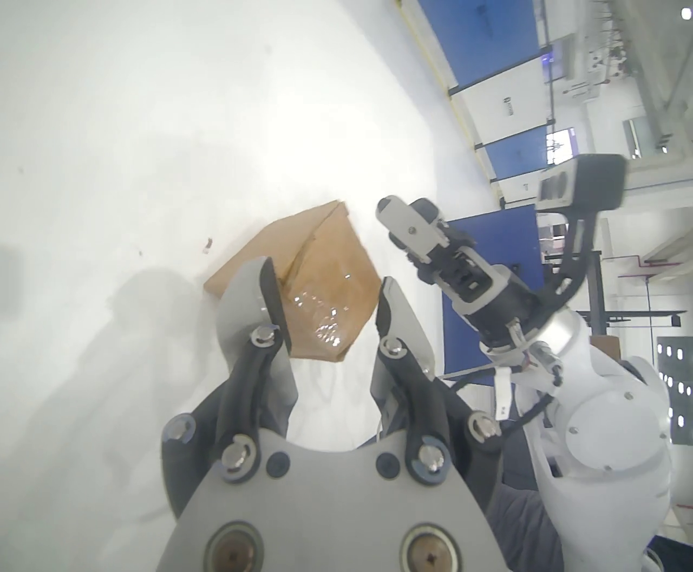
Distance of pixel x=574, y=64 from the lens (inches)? Depth: 144.4 in.
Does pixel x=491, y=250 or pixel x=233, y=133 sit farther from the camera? Pixel x=491, y=250 lies farther out.
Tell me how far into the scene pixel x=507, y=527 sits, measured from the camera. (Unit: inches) Roughly 20.1 in from the viewpoint.
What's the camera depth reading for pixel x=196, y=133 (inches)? Pixel x=196, y=133 sits about 7.2 in away.
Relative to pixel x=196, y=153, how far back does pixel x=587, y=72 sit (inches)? The gap is 138.9 in.
